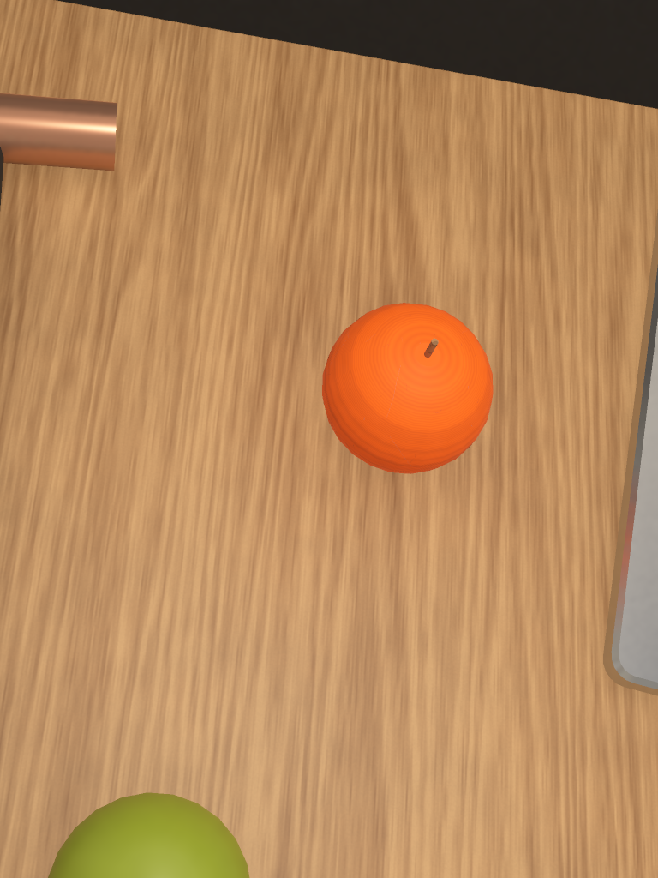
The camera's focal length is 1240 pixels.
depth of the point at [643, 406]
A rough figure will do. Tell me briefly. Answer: Seen from the camera, the point at [643, 406] lies at a depth of 0.50 meters.
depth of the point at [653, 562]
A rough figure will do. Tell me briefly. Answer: Seen from the camera, the point at [653, 562] lies at a depth of 0.47 meters.
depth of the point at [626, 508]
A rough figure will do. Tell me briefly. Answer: Seen from the camera, the point at [626, 508] lies at a depth of 0.48 meters.
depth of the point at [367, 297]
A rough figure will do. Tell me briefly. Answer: Seen from the camera, the point at [367, 297] lies at a depth of 0.50 meters.
